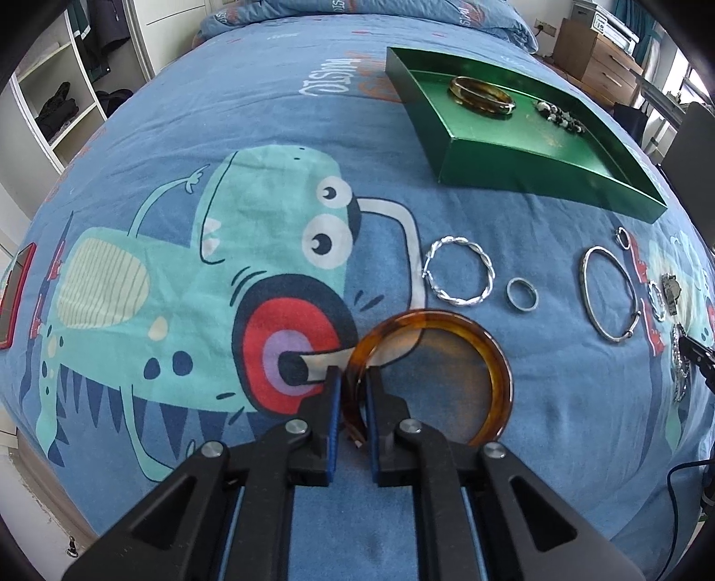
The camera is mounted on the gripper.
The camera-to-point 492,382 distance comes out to eleven centimetres.
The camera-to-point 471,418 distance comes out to eleven centimetres.
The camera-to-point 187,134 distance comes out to twenty centimetres.
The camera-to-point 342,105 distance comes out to nineteen centimetres.
